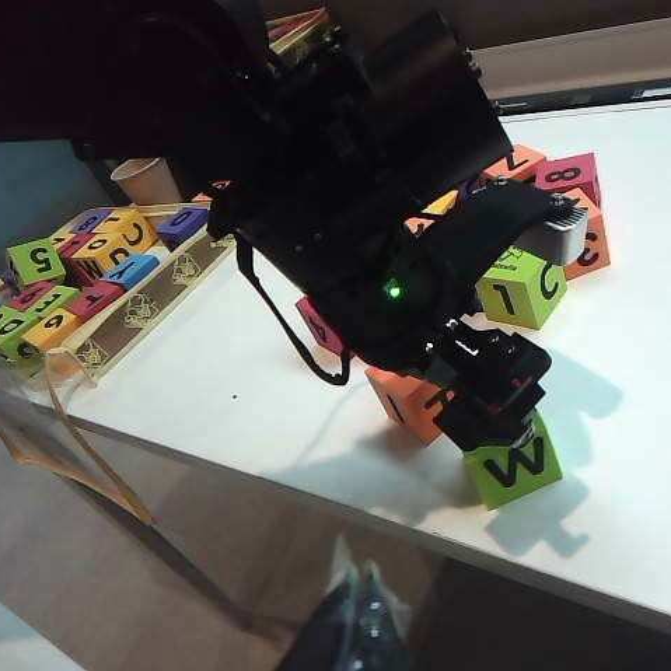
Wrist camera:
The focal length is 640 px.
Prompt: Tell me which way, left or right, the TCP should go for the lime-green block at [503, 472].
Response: right

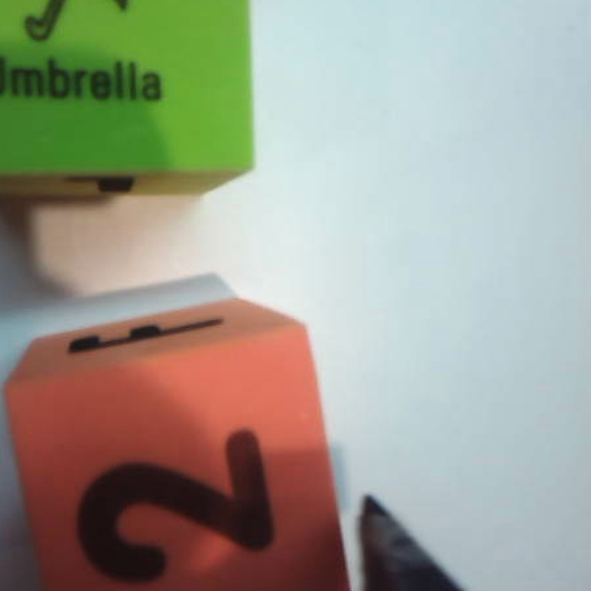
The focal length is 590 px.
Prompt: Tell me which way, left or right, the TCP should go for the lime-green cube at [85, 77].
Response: left

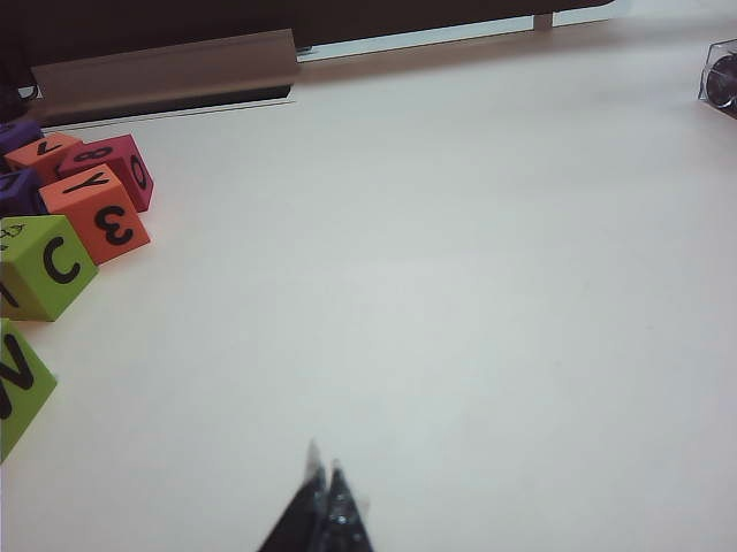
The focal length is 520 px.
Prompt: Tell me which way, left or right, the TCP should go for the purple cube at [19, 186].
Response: left

